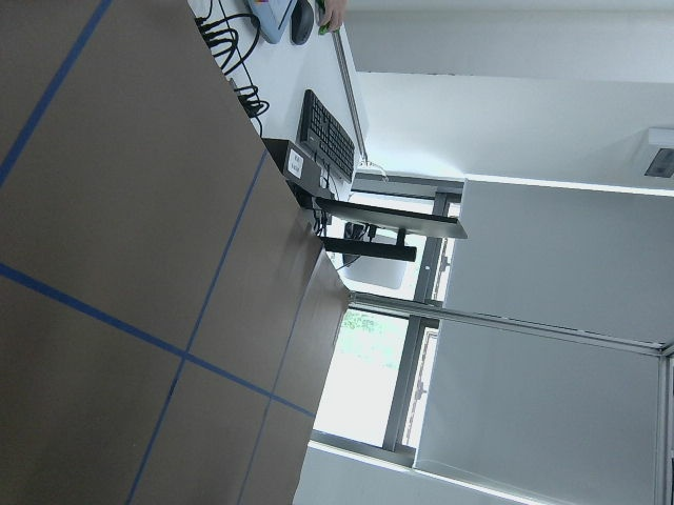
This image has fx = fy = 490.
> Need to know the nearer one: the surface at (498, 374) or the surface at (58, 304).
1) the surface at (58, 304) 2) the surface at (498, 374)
1
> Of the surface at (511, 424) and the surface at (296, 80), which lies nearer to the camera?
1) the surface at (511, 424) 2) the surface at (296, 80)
2
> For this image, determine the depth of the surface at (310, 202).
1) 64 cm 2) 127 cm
2
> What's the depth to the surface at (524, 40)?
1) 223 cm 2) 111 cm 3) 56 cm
1
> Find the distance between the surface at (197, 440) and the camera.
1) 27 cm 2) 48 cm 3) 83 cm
3
